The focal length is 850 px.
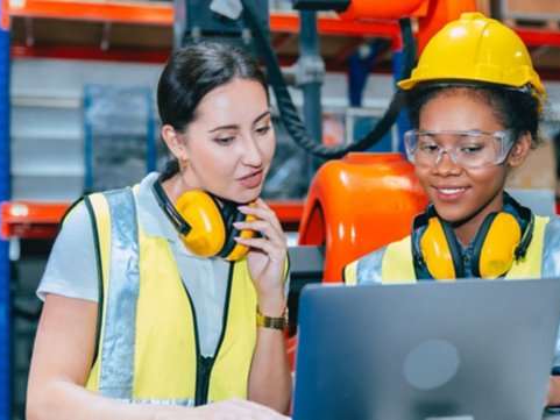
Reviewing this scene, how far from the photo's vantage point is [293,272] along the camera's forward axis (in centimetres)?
233

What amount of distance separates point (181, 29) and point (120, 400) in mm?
1377

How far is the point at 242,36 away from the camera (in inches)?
102

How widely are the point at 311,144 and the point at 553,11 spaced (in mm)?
2157

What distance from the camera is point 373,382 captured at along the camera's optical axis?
1.07 meters

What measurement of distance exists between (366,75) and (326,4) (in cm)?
245

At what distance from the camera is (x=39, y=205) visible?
11.7 ft

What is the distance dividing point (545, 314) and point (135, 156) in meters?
2.90

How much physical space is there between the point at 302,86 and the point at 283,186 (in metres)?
0.55

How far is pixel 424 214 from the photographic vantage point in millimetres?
1858

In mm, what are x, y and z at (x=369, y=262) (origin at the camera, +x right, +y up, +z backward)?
(207, -121, -1961)

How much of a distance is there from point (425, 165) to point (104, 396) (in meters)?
0.82

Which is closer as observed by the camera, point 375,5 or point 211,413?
point 211,413

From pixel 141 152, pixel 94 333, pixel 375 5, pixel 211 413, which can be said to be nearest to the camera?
pixel 211 413

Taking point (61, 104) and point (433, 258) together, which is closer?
point (433, 258)

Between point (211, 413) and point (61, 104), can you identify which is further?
point (61, 104)

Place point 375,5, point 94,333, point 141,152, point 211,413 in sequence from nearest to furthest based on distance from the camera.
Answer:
point 211,413
point 94,333
point 375,5
point 141,152

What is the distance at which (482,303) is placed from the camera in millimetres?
1053

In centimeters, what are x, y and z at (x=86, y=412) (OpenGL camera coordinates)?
(-34, -35, -149)

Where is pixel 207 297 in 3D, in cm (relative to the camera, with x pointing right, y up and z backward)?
(-15, -19, -183)

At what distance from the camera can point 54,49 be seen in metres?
4.43

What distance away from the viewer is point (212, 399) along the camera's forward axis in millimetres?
1790

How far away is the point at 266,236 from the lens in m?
1.77
